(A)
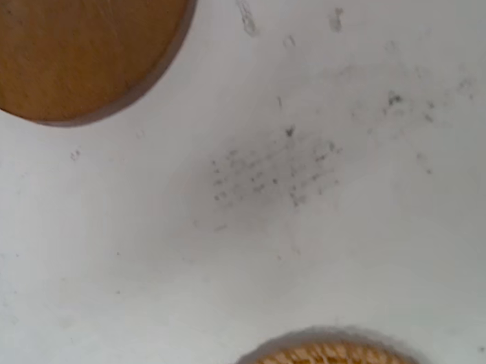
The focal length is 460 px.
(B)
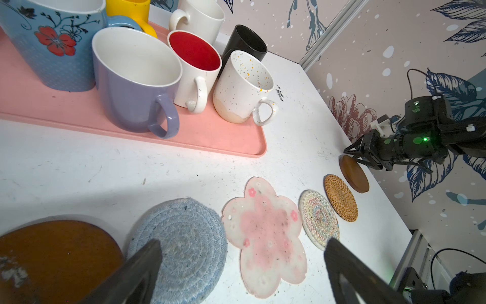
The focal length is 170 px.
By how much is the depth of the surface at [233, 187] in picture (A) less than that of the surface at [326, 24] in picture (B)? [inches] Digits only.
20.8
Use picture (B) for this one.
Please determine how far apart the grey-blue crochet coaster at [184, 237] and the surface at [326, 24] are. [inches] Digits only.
34.2
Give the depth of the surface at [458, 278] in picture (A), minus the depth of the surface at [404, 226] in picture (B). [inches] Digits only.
-13.8
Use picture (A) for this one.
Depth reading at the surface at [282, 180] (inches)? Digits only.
6.7
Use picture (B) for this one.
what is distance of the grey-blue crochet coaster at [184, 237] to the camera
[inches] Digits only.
7.8
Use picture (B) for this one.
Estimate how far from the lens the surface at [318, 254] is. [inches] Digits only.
11.5
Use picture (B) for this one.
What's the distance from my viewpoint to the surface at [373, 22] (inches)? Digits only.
23.8
